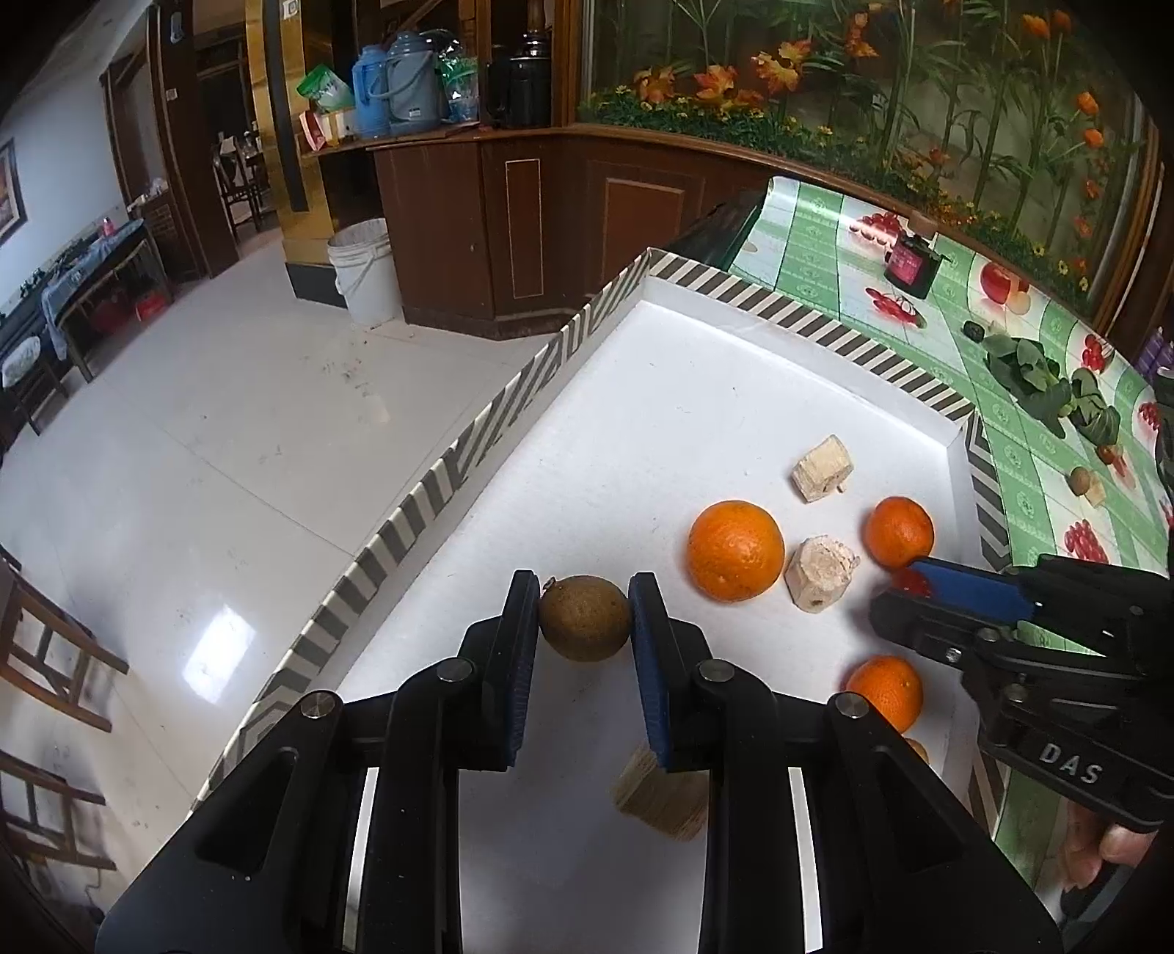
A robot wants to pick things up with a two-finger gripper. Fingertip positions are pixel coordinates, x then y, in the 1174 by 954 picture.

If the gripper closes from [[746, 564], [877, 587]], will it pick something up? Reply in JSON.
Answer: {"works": false, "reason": "blocked"}

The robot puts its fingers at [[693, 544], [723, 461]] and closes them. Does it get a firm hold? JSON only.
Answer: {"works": false, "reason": "misses"}

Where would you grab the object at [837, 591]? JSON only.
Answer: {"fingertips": [[784, 511], [848, 649]]}

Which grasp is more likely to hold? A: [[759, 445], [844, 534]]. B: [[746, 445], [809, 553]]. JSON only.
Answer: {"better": "A", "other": "misses"}

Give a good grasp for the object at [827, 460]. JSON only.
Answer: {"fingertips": [[787, 449], [840, 515]]}

